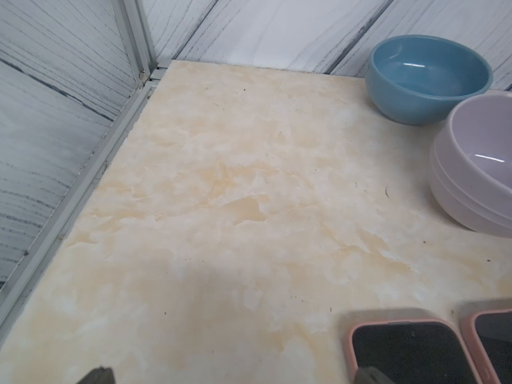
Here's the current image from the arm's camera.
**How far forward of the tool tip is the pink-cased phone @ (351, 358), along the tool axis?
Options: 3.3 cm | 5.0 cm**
5.0 cm

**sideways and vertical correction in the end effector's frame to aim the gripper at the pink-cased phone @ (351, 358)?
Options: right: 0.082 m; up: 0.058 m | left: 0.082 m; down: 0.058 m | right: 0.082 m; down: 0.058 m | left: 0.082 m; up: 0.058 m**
right: 0.082 m; down: 0.058 m

